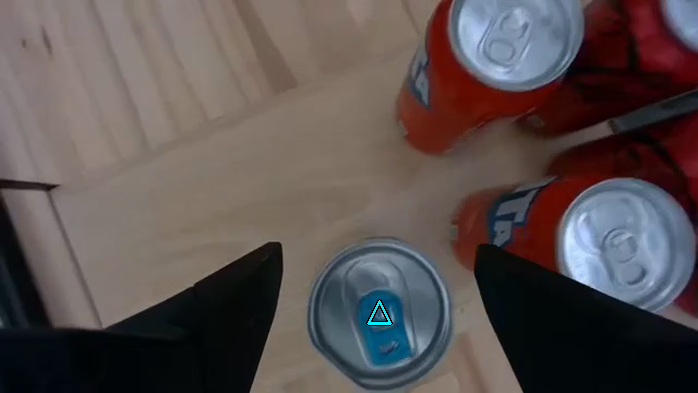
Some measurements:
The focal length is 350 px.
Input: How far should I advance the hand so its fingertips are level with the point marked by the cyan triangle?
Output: About 5 mm along the axis.
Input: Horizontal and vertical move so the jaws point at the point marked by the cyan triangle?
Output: You'd go 1 mm left and 23 mm down.
